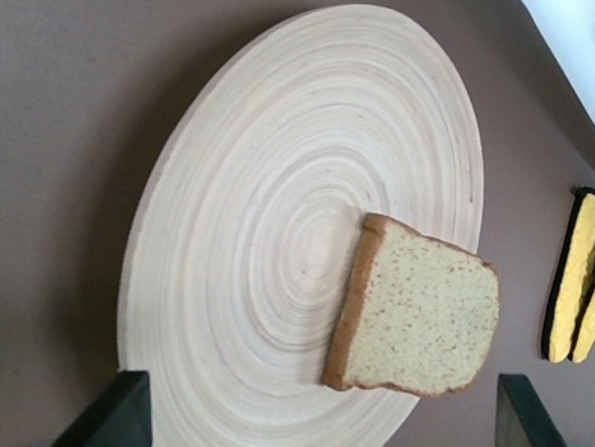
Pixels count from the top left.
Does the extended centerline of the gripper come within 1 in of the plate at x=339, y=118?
No.
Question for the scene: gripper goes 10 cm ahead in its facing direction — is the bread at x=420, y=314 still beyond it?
Yes.
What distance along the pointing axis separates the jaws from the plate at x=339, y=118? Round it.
Only counting the approach direction, the plate at x=339, y=118 is forward of the fingertip plane by 21 cm.
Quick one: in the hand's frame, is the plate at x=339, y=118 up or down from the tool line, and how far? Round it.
In the gripper's own frame, the vertical correction needed to align with the plate at x=339, y=118 is 7 cm up.
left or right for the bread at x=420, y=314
In this image, the bread at x=420, y=314 sits on the gripper's right.
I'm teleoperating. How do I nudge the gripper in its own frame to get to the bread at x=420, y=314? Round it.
Measured from the fingertips in the gripper's frame, the bread at x=420, y=314 lies 5 cm to the right, 7 cm down and 25 cm forward.
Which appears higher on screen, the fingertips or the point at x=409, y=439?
The fingertips are higher in the image.
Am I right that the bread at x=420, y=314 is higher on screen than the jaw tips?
Yes.
